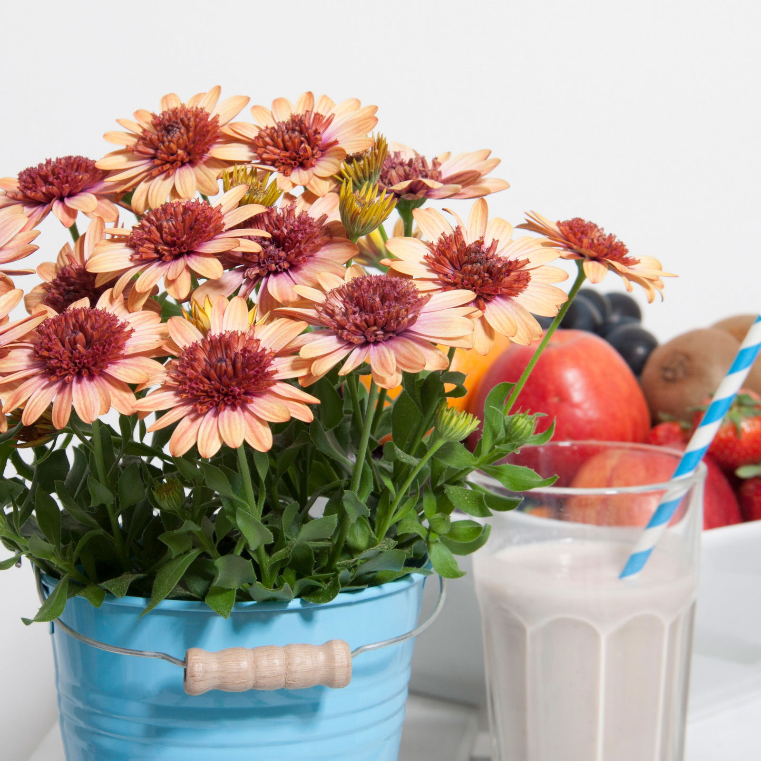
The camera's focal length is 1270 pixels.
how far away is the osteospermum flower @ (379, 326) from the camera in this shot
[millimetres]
Roughly 339 millimetres from the viewpoint.
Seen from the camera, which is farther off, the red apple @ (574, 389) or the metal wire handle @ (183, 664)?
That would be the red apple.
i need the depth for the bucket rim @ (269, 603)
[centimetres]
Estimated at 36.9 centimetres.
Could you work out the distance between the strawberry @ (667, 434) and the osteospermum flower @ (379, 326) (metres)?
About 0.333 metres, straight-line.
